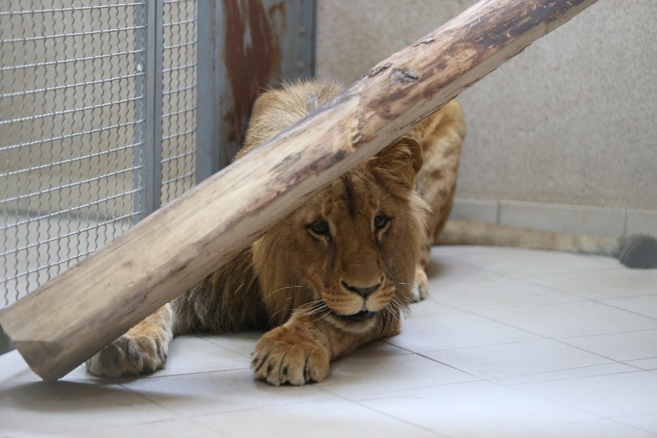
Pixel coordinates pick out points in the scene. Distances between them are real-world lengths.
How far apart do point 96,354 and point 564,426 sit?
1474 millimetres

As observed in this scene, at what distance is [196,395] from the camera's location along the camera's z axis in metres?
2.97

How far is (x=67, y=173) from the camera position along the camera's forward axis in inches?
166

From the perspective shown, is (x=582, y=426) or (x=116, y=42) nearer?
(x=582, y=426)

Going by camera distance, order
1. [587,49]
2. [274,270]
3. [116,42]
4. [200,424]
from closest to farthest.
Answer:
[200,424], [274,270], [116,42], [587,49]

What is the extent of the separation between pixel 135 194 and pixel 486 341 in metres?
1.69

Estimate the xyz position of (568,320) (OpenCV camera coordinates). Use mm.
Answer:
(1035, 437, 4121)

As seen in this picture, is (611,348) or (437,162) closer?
(611,348)

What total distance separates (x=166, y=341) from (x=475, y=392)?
1084mm

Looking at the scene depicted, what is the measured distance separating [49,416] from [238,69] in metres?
2.56

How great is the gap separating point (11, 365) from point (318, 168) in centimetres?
131

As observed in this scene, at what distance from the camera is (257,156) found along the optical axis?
284cm

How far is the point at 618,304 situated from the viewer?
14.5ft

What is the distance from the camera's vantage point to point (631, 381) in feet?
10.7

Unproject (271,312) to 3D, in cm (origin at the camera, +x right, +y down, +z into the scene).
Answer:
(-22, 36, 364)

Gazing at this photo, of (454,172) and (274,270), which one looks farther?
(454,172)

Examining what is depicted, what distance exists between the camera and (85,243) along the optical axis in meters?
5.21

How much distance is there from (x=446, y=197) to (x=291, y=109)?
5.32 ft

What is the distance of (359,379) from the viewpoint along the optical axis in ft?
10.5

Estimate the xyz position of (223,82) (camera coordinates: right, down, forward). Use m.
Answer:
(-0.52, -0.68, 4.75)

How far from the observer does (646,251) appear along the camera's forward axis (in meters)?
5.20

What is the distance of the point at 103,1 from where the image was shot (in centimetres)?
427

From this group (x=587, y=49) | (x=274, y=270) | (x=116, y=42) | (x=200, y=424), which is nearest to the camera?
(x=200, y=424)
